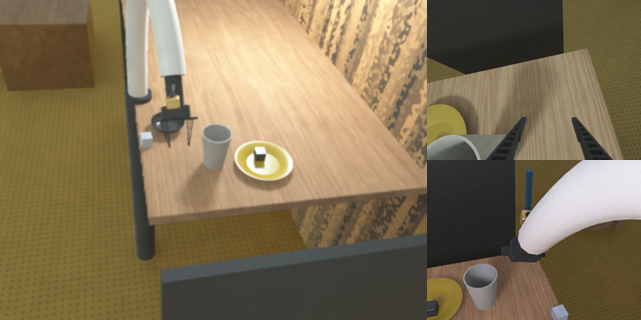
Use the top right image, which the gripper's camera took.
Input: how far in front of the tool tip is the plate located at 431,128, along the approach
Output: 9.9 cm
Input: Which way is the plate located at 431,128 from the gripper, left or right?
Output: Left
